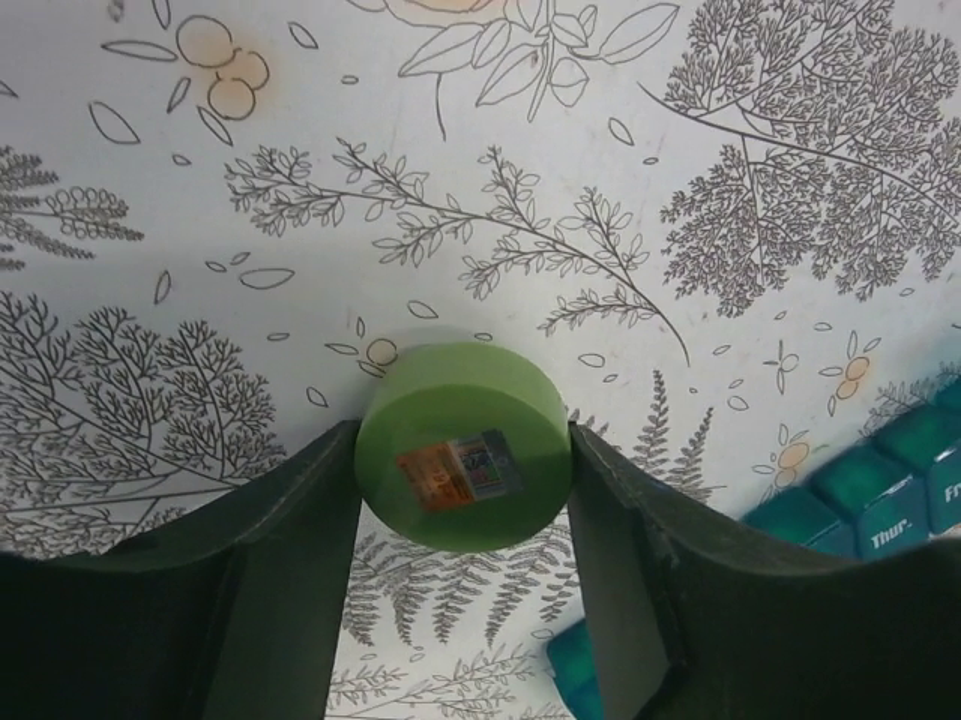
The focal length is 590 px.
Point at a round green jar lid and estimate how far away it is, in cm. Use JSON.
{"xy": [461, 456], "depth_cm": 13.1}
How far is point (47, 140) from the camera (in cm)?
10.5
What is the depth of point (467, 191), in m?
0.132
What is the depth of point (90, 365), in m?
0.124
